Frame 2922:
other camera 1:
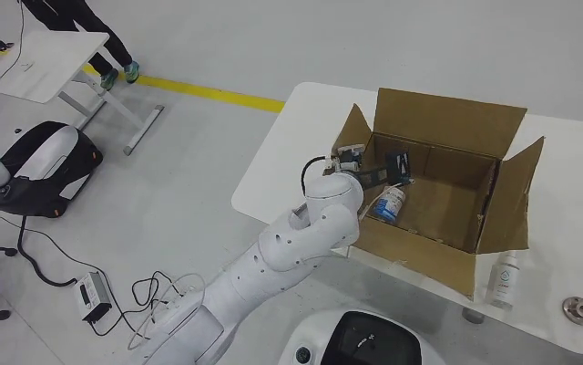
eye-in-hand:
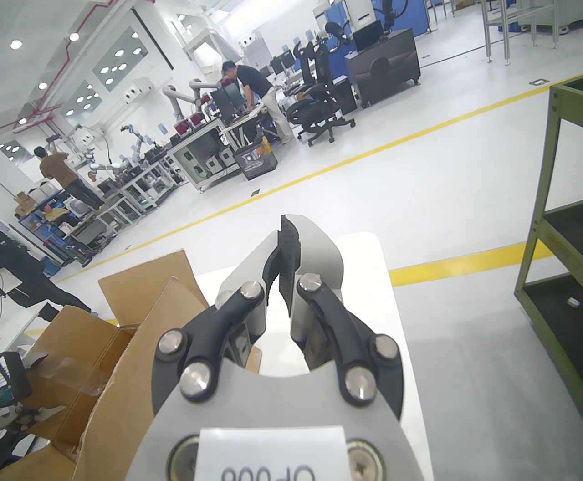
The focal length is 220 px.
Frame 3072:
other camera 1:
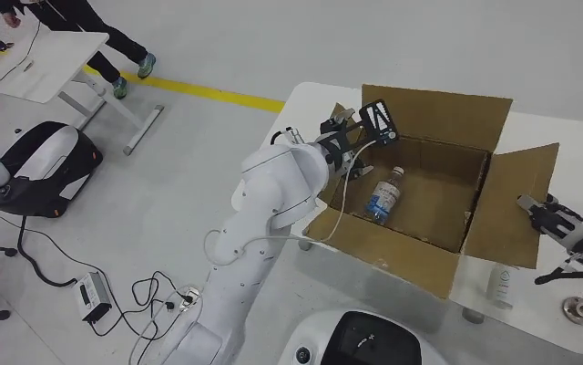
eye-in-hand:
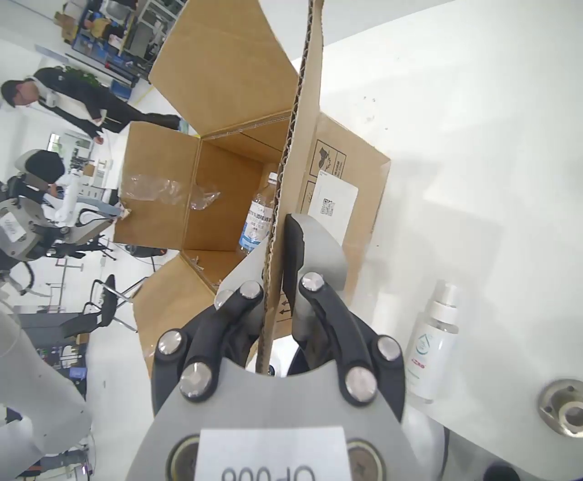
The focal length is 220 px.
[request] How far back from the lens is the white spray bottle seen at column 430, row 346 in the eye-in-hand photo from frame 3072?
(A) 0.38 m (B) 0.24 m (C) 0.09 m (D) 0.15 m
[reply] (B)
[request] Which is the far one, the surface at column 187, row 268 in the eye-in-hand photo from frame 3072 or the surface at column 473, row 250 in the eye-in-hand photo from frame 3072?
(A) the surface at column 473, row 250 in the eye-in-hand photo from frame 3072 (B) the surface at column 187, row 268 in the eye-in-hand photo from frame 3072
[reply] (B)
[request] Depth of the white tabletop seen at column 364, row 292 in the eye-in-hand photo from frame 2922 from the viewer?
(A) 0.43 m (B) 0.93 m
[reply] (A)
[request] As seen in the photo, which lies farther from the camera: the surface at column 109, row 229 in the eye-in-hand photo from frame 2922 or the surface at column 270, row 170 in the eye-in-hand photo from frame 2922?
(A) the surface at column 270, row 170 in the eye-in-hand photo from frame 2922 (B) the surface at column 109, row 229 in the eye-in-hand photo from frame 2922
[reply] (B)
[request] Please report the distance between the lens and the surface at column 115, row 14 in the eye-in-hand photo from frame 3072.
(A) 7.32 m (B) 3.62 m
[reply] (B)
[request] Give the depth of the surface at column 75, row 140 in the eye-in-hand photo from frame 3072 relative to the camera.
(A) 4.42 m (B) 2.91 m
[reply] (A)
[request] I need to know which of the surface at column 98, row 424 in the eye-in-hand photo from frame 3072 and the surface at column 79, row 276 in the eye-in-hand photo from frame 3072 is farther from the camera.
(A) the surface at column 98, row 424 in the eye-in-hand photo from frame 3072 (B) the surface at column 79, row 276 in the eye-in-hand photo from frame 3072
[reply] (B)
